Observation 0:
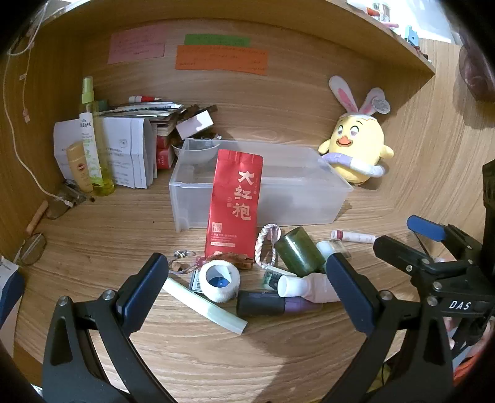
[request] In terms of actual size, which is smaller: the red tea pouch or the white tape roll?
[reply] white tape roll
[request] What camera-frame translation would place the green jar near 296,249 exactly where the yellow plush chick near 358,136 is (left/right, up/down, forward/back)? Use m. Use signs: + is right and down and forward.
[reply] [0.197, -0.198, 0.161]
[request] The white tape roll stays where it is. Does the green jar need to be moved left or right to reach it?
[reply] left
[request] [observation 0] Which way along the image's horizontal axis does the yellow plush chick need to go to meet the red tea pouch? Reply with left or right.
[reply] left
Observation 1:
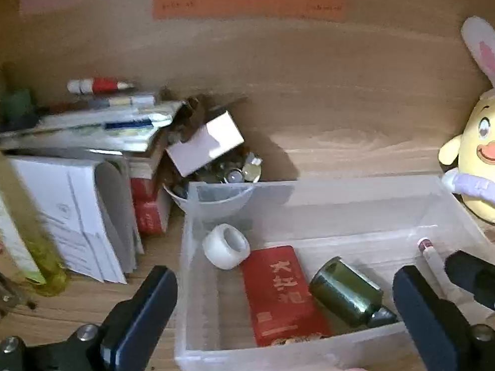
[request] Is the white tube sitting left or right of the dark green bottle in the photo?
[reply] right
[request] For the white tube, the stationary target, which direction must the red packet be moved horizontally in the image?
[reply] right
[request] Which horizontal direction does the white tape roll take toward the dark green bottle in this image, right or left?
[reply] right
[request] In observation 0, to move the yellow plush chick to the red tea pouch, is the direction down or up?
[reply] down
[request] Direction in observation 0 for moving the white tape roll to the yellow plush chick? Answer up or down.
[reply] up
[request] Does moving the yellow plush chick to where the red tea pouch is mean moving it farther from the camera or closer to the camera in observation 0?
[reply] closer
